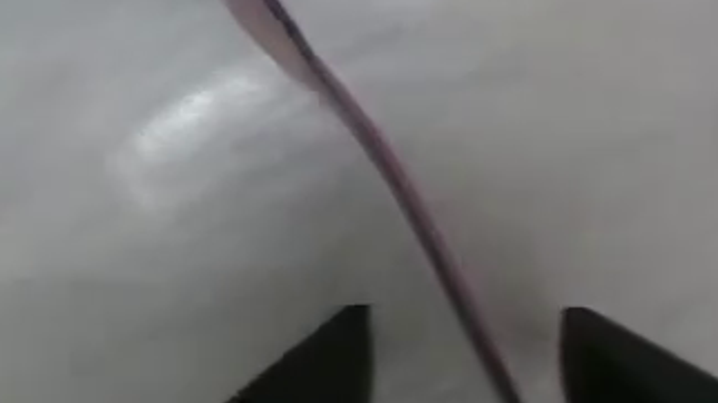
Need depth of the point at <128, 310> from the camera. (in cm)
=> The depth is 11.9 centimeters.
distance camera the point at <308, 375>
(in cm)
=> It's 8.0 centimeters away.
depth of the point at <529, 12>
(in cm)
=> Around 11.4 centimeters.
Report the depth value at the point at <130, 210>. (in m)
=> Estimated at 0.119 meters.
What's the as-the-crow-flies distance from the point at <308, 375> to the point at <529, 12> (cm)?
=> I get 6.8 centimeters.
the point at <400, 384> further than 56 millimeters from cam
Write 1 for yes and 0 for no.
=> 1
